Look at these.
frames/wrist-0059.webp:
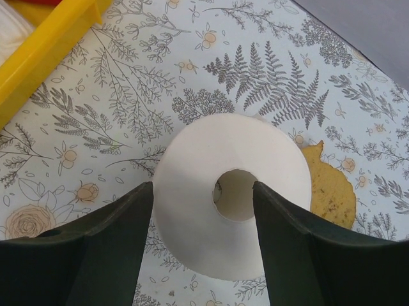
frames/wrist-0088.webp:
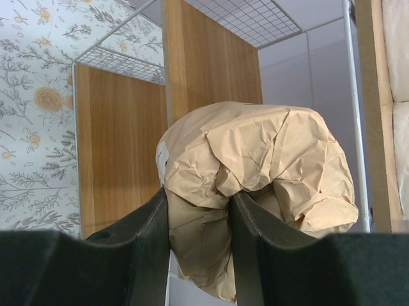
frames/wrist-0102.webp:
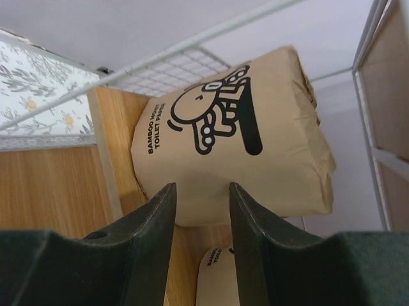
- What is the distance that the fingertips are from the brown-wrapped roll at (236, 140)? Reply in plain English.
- About 3.5 cm straight-line.
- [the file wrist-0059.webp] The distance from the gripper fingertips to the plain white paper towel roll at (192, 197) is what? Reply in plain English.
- roughly 1.1 cm
